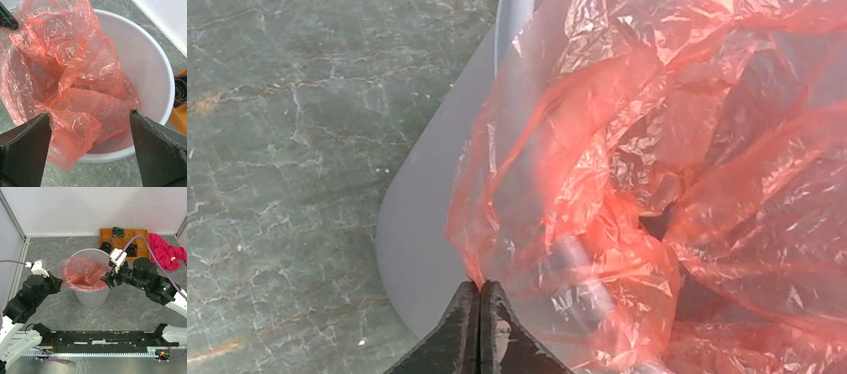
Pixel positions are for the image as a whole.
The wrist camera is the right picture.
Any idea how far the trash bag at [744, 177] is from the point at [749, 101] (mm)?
About 32 mm apart.
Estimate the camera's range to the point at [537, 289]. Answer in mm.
145 mm or so.
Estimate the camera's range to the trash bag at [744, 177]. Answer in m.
Roughly 0.236 m.
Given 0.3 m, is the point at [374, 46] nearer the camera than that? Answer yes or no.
no
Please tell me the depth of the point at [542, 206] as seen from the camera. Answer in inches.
Around 5.8 in.
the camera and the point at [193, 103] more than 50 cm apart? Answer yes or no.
no
